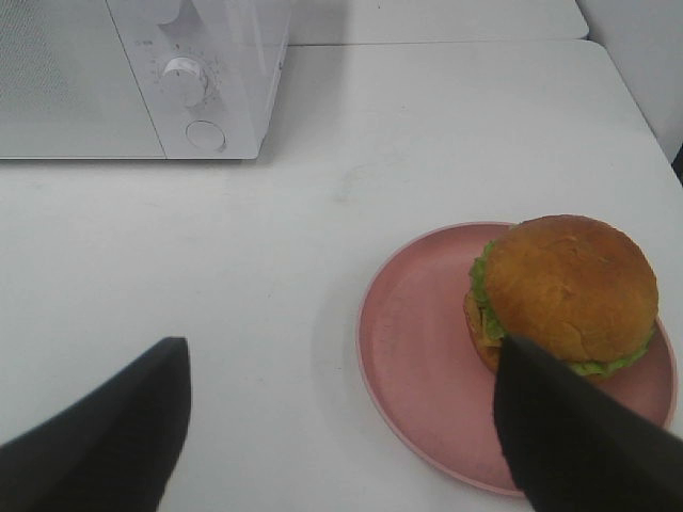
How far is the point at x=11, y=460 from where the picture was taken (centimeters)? 7.1
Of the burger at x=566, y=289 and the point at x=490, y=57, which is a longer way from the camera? point at x=490, y=57
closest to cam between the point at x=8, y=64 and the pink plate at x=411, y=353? pink plate at x=411, y=353
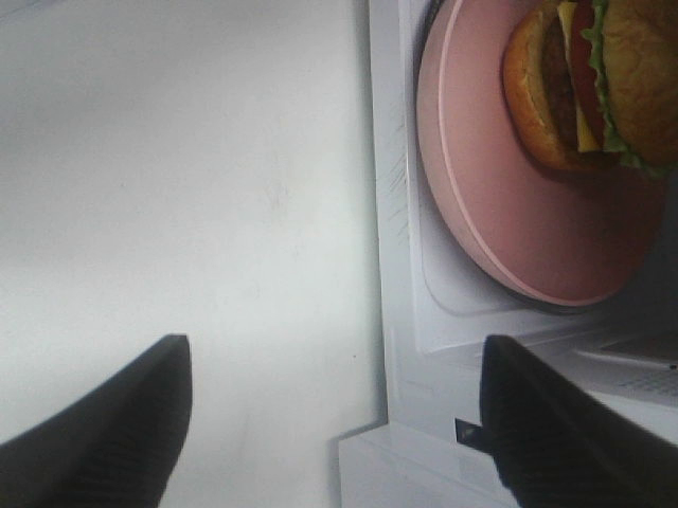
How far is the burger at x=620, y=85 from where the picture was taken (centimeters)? 25.7
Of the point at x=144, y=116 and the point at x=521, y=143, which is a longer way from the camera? point at x=521, y=143
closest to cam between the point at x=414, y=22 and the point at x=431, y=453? point at x=431, y=453
